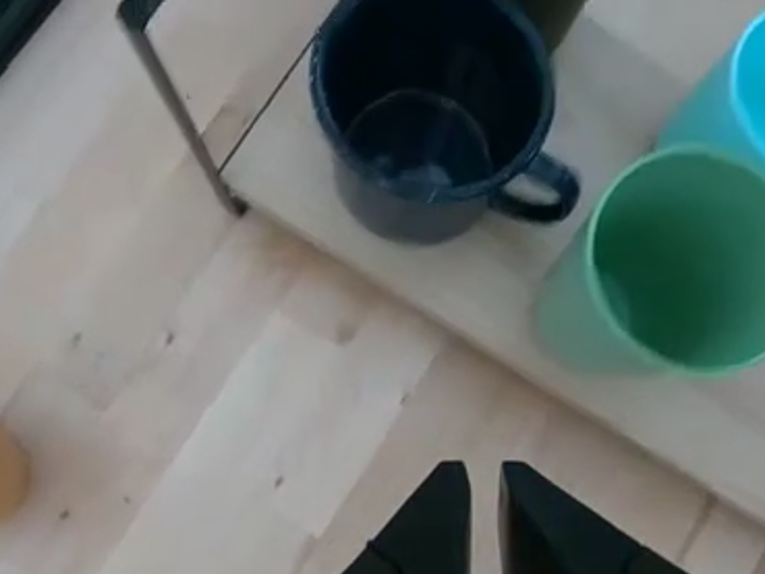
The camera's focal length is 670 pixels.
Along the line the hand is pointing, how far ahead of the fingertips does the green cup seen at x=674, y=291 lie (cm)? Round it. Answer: 22
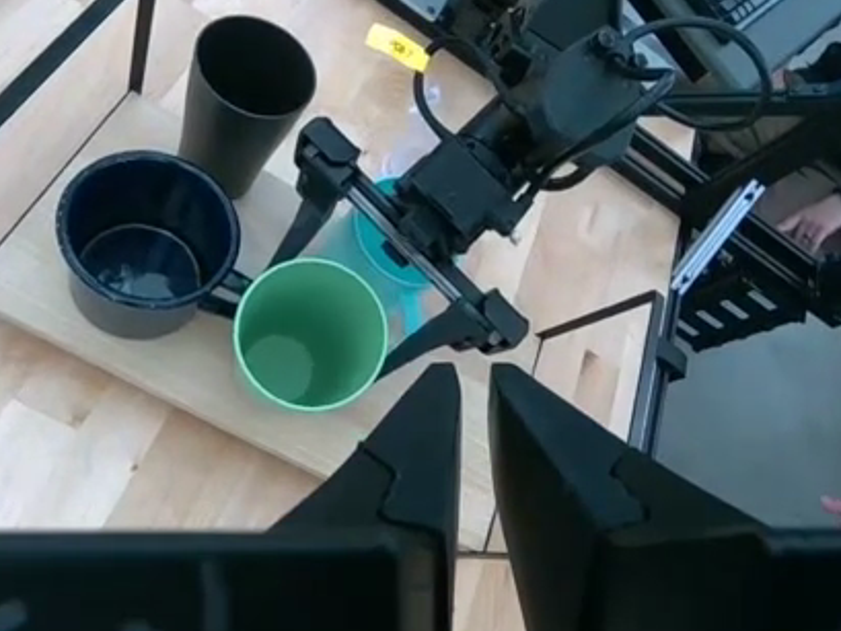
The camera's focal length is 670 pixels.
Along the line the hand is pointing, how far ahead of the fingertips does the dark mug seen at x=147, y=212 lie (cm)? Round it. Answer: 35
